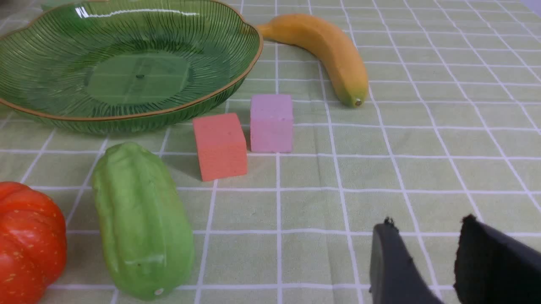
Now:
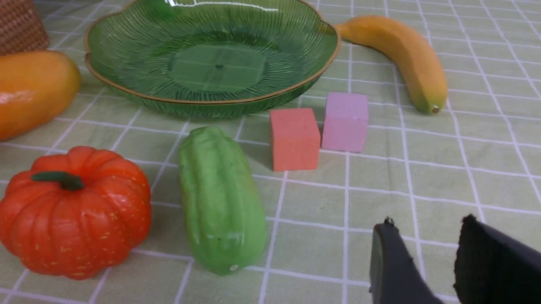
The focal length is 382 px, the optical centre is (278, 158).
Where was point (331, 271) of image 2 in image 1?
[266, 277]
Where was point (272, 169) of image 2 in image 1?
[201, 179]
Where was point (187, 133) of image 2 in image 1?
[104, 152]
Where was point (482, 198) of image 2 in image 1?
[407, 184]
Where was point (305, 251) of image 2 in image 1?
[238, 260]
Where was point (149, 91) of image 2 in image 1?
[63, 110]
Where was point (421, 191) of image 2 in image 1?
[349, 184]
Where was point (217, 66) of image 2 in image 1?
[138, 76]
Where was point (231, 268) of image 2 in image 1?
[157, 293]
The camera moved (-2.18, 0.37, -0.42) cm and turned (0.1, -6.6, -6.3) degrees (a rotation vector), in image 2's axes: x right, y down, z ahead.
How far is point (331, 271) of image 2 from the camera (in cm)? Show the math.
Same point in image 1: (266, 277)
Lens distortion: small
With the camera's turn undone = (266, 277) rotated by (-0.1, 6.6, 6.3) degrees = (297, 278)
Shift in x = 297 - 331 = -34 px
Pixels from centre = 297 - 278 = 19 px
Depth = (focal length × move right - pixels from centre × move ahead) / shift = (382 × (-2.18) - 19 × (-0.42)) / (-34) = (-832.76 - (-7.98)) / (-34) = -824.78 / (-34) = 24.3 cm
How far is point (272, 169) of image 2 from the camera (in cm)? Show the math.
Same point in image 1: (201, 179)
Lens distortion: small
With the camera's turn undone = (201, 179) rotated by (-0.1, 6.6, 6.3) degrees = (244, 173)
Shift in x = 244 - 272 = -28 px
Pixels from centre = 244 - 278 = -34 px
Depth = (focal length × move right - pixels from centre × move ahead) / shift = (382 × (-2.18) - (-34) × (-0.42)) / (-28) = (-832.76 - 14.28) / (-28) = -847.04 / (-28) = 30.3 cm
